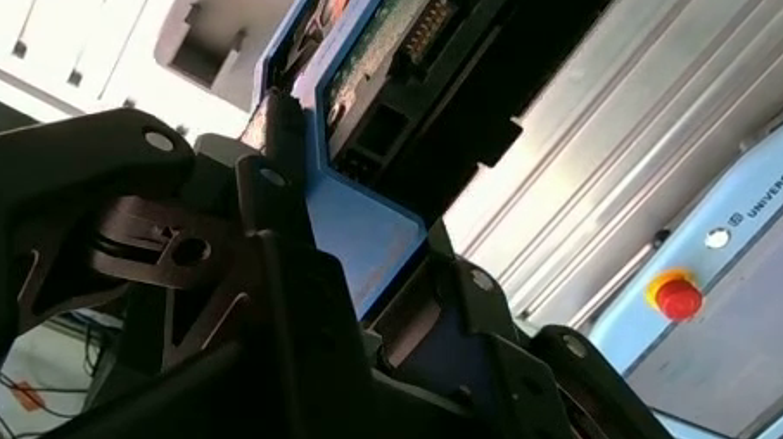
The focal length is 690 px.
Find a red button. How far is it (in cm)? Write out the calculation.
Pixel: (680, 301)
Edge pixels: (666, 282), (691, 317)
Apparent size = √((691 - 666)² + (317 - 282)²) = 43 px
Physical size ≈ 3.1 cm
Depth = focal length × physical size / apparent size = 690 × 3.1 / 43 = 49.7 cm
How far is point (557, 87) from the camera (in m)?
0.465
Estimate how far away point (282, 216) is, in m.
0.107
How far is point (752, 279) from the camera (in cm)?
50.7
